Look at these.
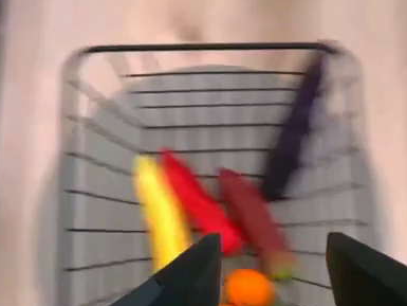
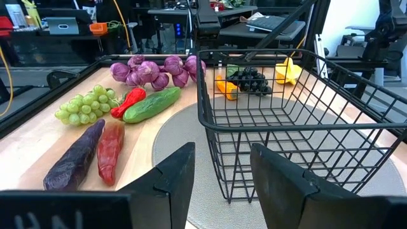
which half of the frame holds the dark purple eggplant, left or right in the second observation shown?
left
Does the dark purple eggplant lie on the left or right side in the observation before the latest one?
right
